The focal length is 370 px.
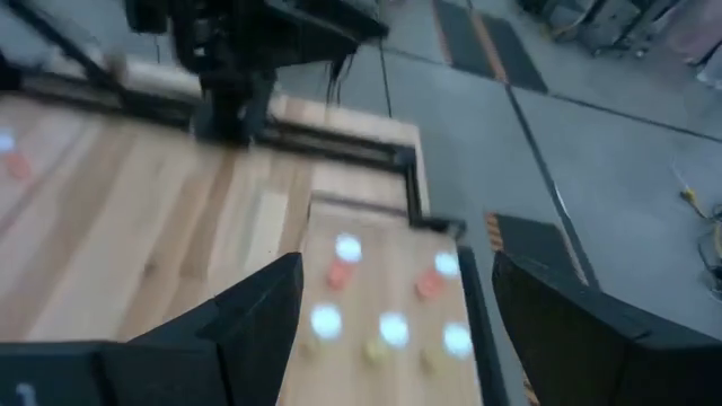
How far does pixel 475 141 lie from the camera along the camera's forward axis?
254.0 centimetres

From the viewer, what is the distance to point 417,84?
9.208 ft

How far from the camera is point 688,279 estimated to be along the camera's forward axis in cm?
225.5

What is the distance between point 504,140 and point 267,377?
2.828 meters

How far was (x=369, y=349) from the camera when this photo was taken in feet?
1.202

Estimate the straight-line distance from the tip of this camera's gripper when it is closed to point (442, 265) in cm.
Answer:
28.6

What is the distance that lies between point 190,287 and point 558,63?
452.2cm

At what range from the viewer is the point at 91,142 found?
1.974ft

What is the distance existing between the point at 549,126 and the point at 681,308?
156.9 cm

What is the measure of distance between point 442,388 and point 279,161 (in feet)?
1.595

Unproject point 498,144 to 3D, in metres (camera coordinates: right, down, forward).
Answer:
(0.946, -0.422, 2.590)

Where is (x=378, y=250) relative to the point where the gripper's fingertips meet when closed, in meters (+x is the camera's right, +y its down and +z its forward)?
(0.006, 0.039, 0.338)

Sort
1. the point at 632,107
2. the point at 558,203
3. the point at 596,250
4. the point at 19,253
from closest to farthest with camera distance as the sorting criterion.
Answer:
the point at 19,253 < the point at 596,250 < the point at 558,203 < the point at 632,107

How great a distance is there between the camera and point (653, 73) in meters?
4.263

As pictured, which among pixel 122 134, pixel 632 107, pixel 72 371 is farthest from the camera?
pixel 632 107

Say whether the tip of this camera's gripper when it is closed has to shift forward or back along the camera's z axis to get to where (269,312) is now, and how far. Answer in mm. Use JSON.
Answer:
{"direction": "back", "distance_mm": 33}

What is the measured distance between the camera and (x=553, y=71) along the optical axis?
12.367 ft

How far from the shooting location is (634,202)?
263.4 cm

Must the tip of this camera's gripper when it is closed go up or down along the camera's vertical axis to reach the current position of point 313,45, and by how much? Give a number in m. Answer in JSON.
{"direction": "up", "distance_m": 0.128}

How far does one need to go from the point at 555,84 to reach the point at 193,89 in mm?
3732

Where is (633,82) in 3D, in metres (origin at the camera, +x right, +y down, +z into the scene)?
(3.010, -1.361, 4.046)

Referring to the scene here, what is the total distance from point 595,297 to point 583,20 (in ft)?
17.815

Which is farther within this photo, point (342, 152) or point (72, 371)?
point (342, 152)

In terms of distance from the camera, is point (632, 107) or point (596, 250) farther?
point (632, 107)

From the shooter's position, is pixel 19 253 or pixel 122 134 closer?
pixel 19 253

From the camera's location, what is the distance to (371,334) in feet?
1.241

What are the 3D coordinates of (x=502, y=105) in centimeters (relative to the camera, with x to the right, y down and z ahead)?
(113.1, -81.2, 299.0)
